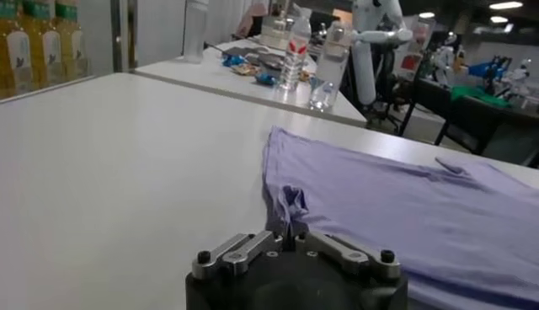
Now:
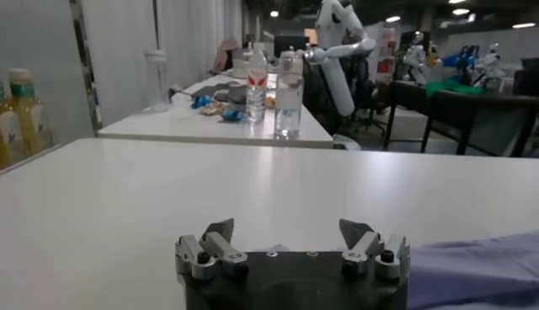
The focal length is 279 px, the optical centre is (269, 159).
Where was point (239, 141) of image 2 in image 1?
[273, 104]
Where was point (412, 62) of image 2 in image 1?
[438, 63]
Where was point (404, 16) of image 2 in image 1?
[439, 14]
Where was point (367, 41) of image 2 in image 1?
[404, 31]
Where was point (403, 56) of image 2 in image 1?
[431, 55]
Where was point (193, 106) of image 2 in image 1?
[224, 64]
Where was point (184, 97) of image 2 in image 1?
[215, 53]
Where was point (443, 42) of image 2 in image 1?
[473, 48]
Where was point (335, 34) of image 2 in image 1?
[372, 18]
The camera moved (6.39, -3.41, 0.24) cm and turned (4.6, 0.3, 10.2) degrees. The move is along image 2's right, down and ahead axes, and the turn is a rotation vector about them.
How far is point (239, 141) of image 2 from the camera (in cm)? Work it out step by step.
Same point in image 1: (273, 104)
Lens distortion: small
Corrected for the turn = (273, 104) rotated by (-4.6, -0.3, -10.2) degrees = (264, 127)
Shift in x = 264 − 239 = 25 px
Pixels from centre = 264 − 269 = -5 px
Depth = (focal length × move right − pixels from centre × move ahead) / shift = (279 × 6.39 − (-5) × 0.24) / 25 = (1782.81 − (-1.2)) / 25 = 1784.01 / 25 = 71.4 cm
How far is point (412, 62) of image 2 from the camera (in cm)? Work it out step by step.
Same point in image 1: (438, 63)
Lens distortion: small
Corrected for the turn = (438, 63) rotated by (-4.6, -0.3, -10.2) degrees = (414, 60)
Shift in x = 414 − 412 = 2 px, too small to triangulate
Depth ≈ 556.0 cm
